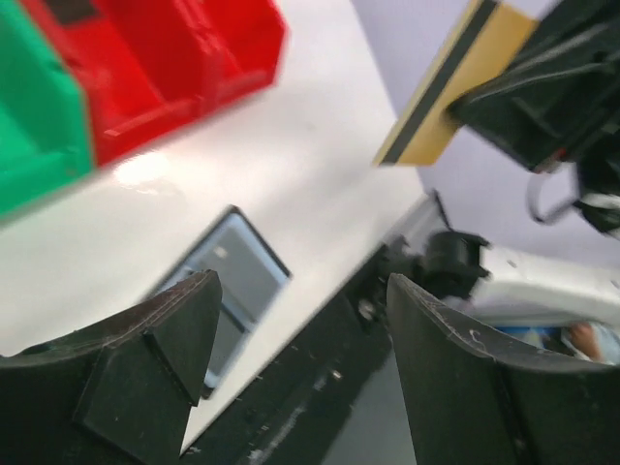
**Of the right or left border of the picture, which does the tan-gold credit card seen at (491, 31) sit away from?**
Left

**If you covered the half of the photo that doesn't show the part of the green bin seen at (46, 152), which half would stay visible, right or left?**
Left

